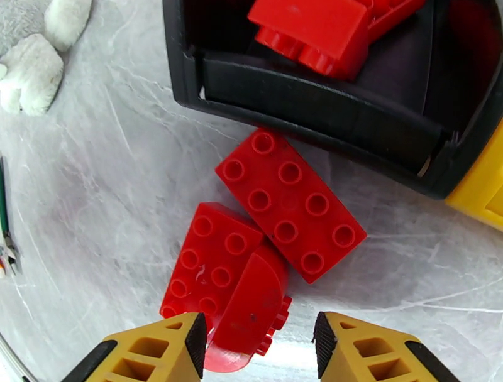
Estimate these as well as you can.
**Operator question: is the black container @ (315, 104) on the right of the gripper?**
Yes.

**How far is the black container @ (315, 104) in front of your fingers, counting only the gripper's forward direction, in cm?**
Roughly 3.1 centimeters.

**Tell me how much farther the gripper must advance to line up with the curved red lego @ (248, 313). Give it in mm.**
6 millimeters ahead.

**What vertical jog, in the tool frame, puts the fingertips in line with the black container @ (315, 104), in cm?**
It's 7.2 centimeters up.

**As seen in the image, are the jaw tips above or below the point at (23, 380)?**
In the image, the jaw tips are above the point at (23, 380).

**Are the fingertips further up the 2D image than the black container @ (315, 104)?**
No.

